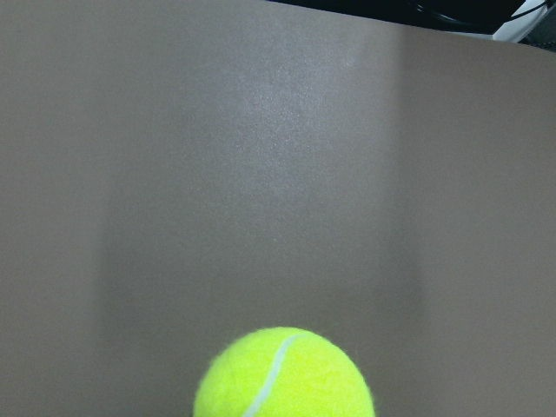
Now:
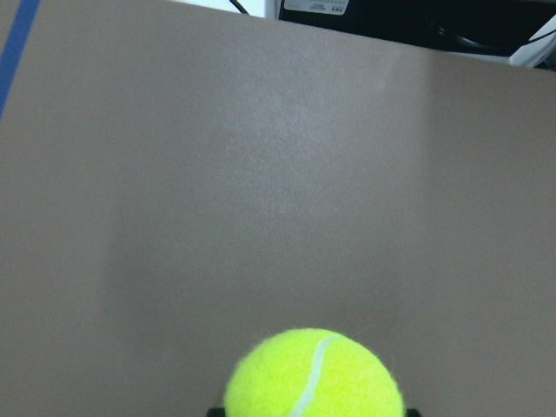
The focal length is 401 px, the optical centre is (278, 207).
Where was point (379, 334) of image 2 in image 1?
[334, 300]
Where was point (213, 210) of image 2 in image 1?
[146, 165]
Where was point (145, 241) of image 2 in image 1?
[67, 201]
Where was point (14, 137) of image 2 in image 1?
out of view
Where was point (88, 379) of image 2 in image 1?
[1, 355]
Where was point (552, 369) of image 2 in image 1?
[523, 334]
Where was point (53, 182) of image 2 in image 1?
out of view
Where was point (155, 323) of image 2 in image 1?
[79, 292]
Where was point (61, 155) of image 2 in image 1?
out of view
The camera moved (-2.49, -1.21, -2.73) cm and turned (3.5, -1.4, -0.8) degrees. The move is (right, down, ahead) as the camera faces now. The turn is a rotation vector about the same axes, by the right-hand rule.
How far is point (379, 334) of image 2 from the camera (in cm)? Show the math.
Same point in image 1: (334, 300)
Lens distortion: small
Without the rotation = (334, 300) rotated by (-3.5, 1.4, 0.8) degrees = (344, 327)
Disparity in x = 344 - 379 = -35 px
Pixels from centre = 344 - 278 = 66 px
Depth = (focal length * move right - pixels from centre * move ahead) / disparity = (401 * (-2.49) - 66 * (-2.73)) / (-35) = (-998.49 - (-180.18)) / (-35) = -818.31 / (-35) = 23.4 cm
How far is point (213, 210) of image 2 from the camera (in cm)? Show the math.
Same point in image 1: (146, 165)
Lens distortion: small
Without the rotation = (146, 165) rotated by (-3.5, 1.4, 0.8) degrees = (158, 188)
Disparity in x = 158 - 213 = -55 px
Pixels from centre = 158 - 278 = -120 px
Depth = (focal length * move right - pixels from centre * move ahead) / disparity = (401 * (-2.49) - (-120) * (-2.73)) / (-55) = (-998.49 - 327.6) / (-55) = -1326.09 / (-55) = 24.1 cm
